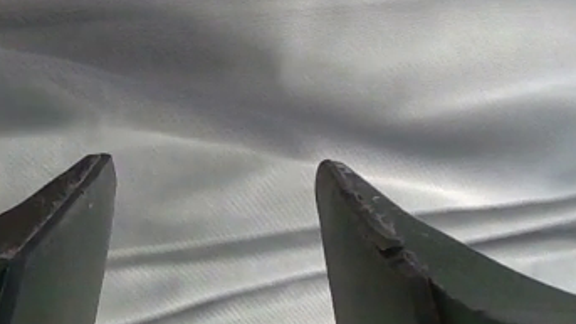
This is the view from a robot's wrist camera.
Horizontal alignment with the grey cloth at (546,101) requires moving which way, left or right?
Right.
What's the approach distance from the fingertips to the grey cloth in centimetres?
About 3.9 centimetres.
